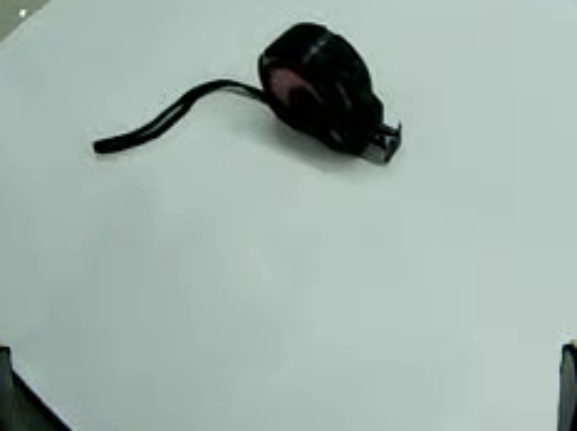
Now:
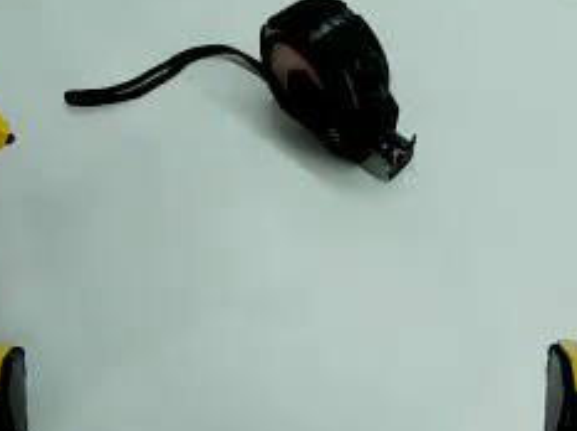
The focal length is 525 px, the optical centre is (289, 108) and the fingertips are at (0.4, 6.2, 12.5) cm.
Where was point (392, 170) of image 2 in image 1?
[386, 155]
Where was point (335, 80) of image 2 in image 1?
[330, 90]
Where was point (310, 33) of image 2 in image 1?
[302, 56]
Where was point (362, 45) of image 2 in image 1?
[346, 59]
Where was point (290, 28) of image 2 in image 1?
[285, 54]
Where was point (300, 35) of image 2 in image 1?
[294, 59]
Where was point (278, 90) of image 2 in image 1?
[280, 108]
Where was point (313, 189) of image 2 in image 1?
[322, 186]
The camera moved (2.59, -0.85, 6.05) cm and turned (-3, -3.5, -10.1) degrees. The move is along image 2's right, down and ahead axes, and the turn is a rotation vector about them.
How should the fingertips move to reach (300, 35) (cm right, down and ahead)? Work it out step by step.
In image 1: (294, 59)
Lens distortion: small
With the camera's turn undone = (294, 59) rotated by (3, 3.5, 10.1) degrees = (337, 36)
Parallax in x = 337 − 300 = 37 px
Pixels from centre = 337 − 289 = 48 px
Depth = (focal length × move right − pixels from centre × move ahead) / parallax = (525 × 2.59 − 48 × 6.05) / 37 = (1359.75 − 290.4) / 37 = 1069.35 / 37 = 28.9 cm
Right of the camera = (x − centre x) × depth / focal length = (300 − 289) × 28.9 / 525 = 0.6 cm
Down from the camera = (y − centre y) × depth / focal length = (35 − 108) × 28.9 / 525 = -4.0 cm
Offset = (right, down, depth) − fingertips = (0.6, -4.0, 28.9) − (0.4, 6.2, 12.5) = (0.2, -10.2, 16.4) cm
Would closing now pinch that exact spot? no
